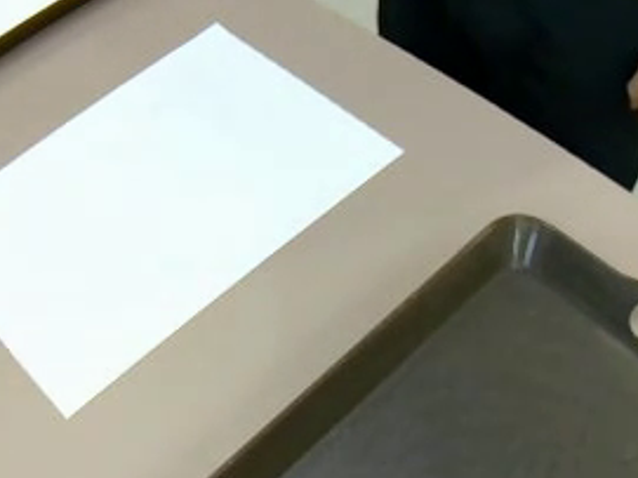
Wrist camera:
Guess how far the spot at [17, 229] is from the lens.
Approx. 58.4 centimetres
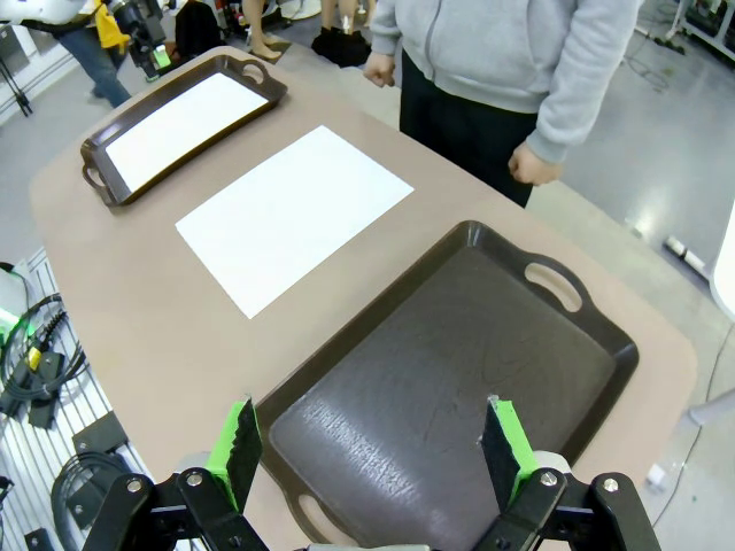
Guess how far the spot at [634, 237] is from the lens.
Approx. 161.4 centimetres
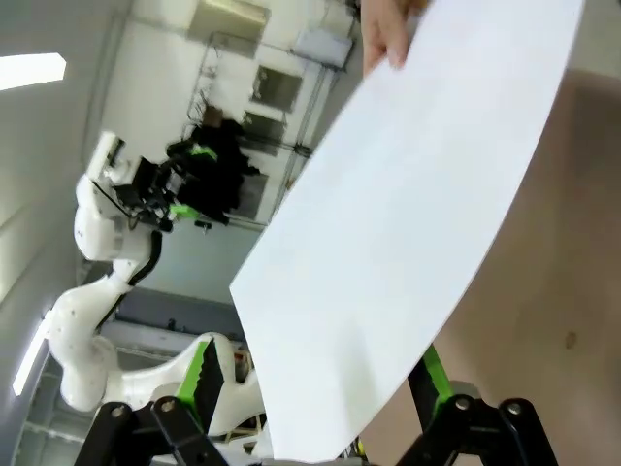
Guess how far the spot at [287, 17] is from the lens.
Approx. 321.4 centimetres
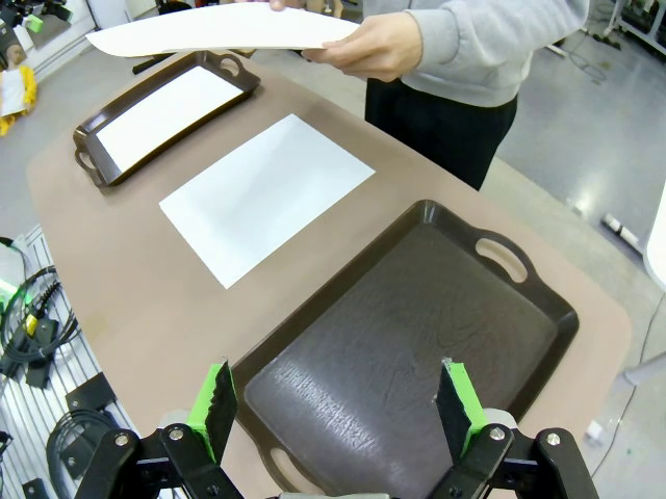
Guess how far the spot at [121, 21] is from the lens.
Approx. 259.0 centimetres
